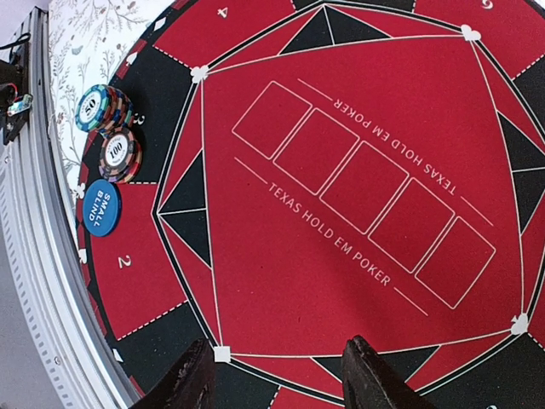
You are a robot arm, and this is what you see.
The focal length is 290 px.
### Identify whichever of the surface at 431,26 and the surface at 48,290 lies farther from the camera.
The surface at 48,290

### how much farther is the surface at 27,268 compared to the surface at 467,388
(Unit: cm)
11.6 centimetres

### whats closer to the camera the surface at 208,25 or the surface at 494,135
The surface at 494,135

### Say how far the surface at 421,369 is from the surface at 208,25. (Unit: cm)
29.9 centimetres

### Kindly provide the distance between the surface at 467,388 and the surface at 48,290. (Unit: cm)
38.7 centimetres

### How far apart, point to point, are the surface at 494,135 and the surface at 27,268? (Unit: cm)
45.9 centimetres

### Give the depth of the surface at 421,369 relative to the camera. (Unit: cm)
14.5 centimetres

